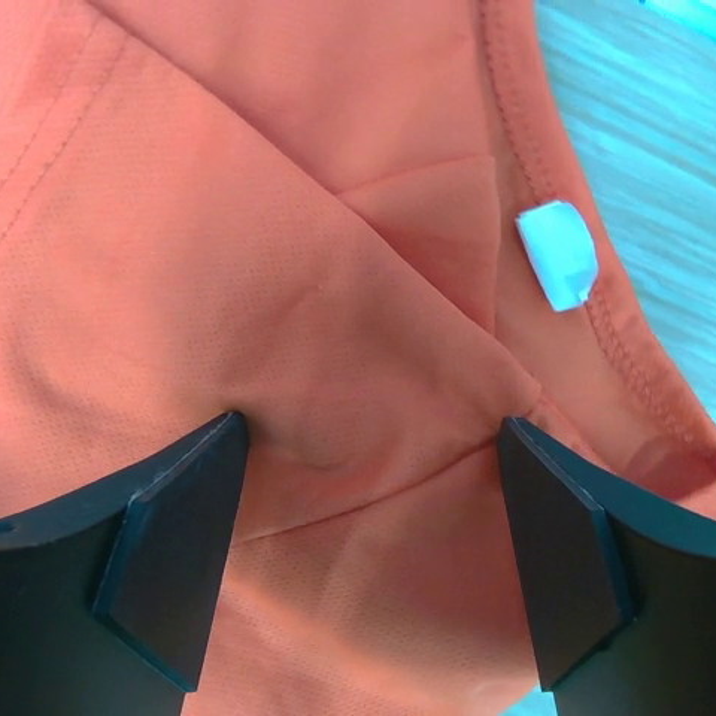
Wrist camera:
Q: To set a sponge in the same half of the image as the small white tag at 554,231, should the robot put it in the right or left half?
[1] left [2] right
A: 2
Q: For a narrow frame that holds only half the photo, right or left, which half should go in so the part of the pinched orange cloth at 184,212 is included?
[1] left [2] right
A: 1
